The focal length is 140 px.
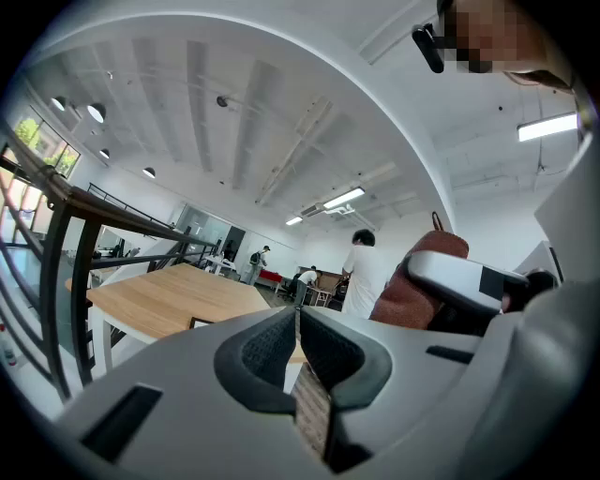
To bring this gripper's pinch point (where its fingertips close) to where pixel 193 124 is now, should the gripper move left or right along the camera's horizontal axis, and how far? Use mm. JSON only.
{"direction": "left", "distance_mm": 2880}

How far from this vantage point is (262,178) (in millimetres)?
4505

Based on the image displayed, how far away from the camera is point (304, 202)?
5060 mm

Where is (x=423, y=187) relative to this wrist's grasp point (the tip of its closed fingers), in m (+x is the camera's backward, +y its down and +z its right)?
(-1.046, -0.595, 1.290)

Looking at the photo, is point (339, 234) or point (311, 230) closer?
point (339, 234)

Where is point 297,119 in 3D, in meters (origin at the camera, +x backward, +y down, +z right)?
(-2.203, -2.234, -0.018)

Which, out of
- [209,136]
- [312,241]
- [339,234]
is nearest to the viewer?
[209,136]

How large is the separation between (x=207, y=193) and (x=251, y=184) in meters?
2.480

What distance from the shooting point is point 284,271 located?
21.418 feet

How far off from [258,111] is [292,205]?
375.7 cm

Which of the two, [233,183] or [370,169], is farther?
[233,183]

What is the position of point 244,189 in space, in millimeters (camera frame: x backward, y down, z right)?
(-5713, -2107, -2330)

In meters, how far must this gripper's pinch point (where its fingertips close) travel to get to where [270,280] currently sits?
6.300

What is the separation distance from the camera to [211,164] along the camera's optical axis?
4578mm

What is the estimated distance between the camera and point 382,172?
249.5cm

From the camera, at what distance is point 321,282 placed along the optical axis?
4889mm

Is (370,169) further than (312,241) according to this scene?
No

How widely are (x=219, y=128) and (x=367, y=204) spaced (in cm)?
442.1

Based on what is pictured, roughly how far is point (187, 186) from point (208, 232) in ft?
8.029

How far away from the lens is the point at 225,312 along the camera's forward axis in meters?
0.644

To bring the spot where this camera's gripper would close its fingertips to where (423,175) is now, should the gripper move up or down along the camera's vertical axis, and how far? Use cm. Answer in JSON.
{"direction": "up", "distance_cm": 66.3}

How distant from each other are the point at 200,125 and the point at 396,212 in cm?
593.0

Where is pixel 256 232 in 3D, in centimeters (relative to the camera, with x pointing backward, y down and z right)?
(-646.4, -31.9, -196.3)

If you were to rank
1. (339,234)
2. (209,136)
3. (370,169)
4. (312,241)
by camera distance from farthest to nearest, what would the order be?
(312,241)
(339,234)
(209,136)
(370,169)

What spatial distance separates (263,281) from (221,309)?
564.5 cm

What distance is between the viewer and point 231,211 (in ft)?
20.379

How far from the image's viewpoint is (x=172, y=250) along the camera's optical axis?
175.67 inches
